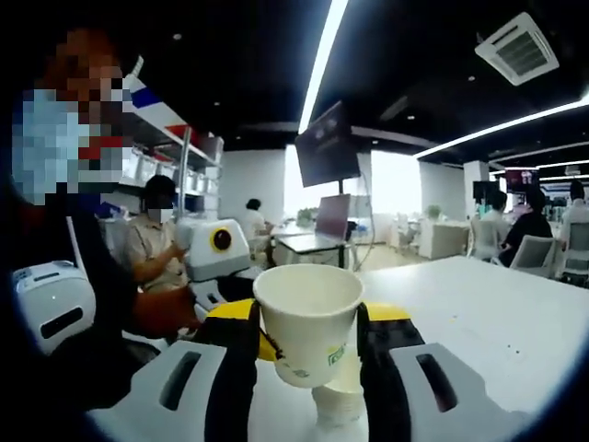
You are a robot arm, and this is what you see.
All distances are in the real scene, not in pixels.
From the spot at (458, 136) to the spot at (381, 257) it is 12 ft.
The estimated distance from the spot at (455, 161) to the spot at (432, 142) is 7 ft.
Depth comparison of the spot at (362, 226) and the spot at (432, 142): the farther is the spot at (432, 142).
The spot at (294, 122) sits 12 ft from the camera.
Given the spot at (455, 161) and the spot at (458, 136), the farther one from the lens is the spot at (455, 161).
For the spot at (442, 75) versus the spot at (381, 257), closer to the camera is the spot at (442, 75).
